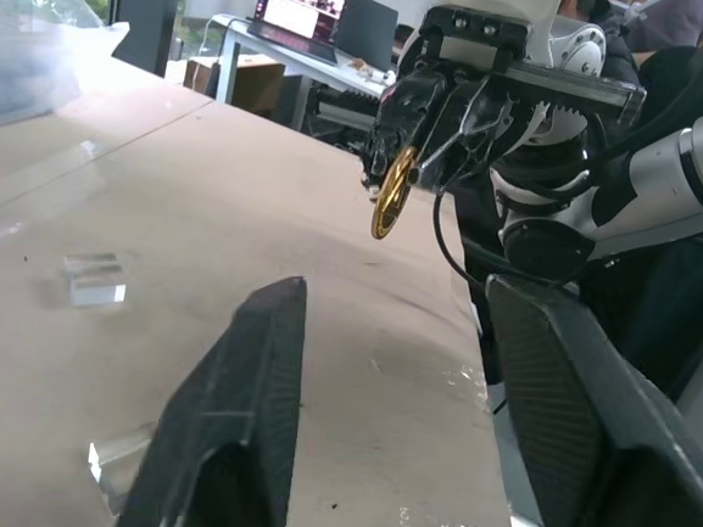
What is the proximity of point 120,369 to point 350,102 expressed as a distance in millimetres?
184

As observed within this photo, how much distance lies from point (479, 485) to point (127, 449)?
187 mm

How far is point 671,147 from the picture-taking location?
0.950 feet

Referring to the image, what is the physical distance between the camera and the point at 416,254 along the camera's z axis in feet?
1.617

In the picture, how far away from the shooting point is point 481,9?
181 millimetres

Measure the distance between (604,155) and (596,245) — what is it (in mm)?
77

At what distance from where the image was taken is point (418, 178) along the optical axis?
0.416ft

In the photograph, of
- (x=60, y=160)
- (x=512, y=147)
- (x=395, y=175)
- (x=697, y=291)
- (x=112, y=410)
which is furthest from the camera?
(x=697, y=291)

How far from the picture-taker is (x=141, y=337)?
279 millimetres

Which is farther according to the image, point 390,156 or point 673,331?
point 673,331

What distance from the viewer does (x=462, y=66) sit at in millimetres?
167

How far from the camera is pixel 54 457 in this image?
205 mm

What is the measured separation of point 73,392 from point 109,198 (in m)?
0.201

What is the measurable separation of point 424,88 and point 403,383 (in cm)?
22.1

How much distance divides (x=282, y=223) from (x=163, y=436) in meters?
0.395

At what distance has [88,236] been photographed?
1.109 ft

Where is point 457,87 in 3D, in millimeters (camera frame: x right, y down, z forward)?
(35, -58, 158)

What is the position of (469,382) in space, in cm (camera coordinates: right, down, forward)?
(8.6, 8.7, 35.0)

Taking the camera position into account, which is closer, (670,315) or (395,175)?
(395,175)

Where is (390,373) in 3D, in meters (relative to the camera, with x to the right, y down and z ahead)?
(0.027, 0.074, 0.328)

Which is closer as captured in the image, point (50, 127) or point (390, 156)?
point (390, 156)

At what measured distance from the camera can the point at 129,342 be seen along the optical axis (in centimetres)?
27.3

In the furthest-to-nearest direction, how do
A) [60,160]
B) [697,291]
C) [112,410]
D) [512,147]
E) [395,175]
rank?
1. [697,291]
2. [60,160]
3. [112,410]
4. [512,147]
5. [395,175]
